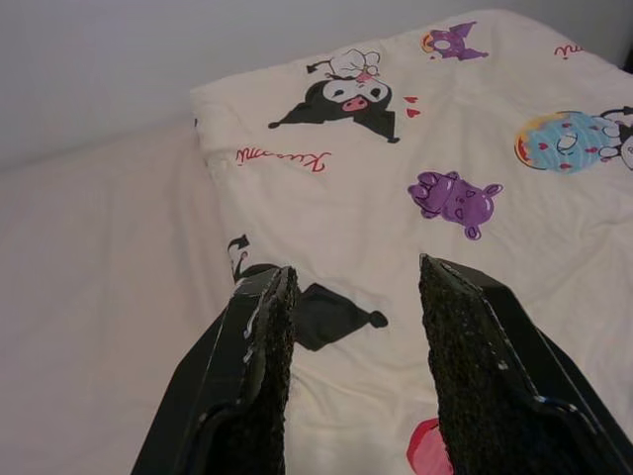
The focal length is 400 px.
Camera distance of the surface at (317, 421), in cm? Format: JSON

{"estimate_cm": 33.4}

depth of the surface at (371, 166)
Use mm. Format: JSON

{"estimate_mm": 558}

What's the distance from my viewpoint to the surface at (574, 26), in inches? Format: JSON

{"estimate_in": 39.5}

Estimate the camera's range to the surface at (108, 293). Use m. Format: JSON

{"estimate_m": 0.534}

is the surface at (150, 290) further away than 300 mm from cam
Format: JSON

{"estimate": true}

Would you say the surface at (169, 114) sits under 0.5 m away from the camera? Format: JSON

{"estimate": false}

